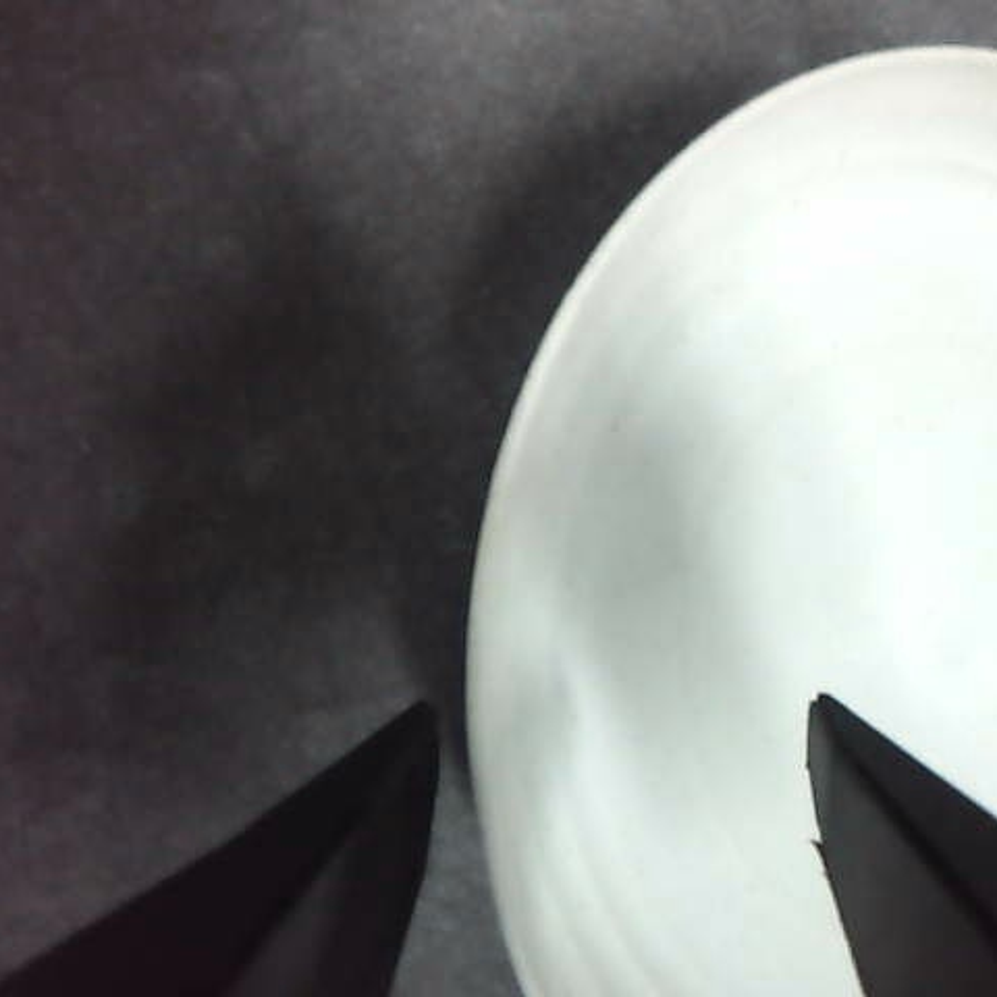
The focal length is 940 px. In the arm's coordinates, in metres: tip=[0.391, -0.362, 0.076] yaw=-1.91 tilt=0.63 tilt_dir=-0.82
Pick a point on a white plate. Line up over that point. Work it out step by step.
White plate: at (894, 420)
Going straight down, the gripper lands at: (566, 717)
Error right in the image ≈ 0.069 m
Error up in the image ≈ 0.058 m
Image right, in the arm's axes = (cos(yaw), sin(yaw)) = (cos(-1.91), sin(-1.91)) = (-0.333, -0.943)
Image up, in the arm's axes = (-sin(yaw), cos(yaw)) = (0.943, -0.333)
Move = error right * image right + error up * image up = 0.069 * (-0.333, -0.943) + 0.058 * (0.943, -0.333) = (0.032, -0.084) m
Target = tip + move = (0.391, -0.362) + (0.032, -0.084) = (0.423, -0.446) m
Length of the move = sqrt(0.032^2 + (-0.084)^2) = 0.090 m
Lined up before moving (within 0.02 m)? 0.090 >= 0.02, so no
